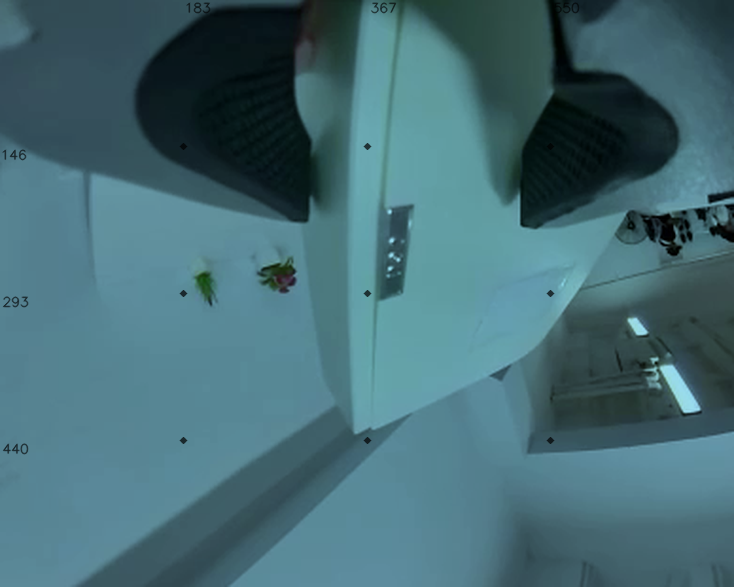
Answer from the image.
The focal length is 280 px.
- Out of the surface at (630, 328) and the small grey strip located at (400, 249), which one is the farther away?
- the surface at (630, 328)
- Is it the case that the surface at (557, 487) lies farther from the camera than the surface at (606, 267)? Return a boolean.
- false
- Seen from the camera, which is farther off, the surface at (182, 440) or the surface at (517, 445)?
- the surface at (517, 445)
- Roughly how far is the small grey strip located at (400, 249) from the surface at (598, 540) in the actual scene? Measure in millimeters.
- 2332 mm
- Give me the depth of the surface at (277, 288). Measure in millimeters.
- 925 mm
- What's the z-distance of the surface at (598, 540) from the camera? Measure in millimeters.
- 1014 mm
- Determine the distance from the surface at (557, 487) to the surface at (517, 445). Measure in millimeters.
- 425 mm
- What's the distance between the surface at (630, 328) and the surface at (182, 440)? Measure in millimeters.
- 6631 mm
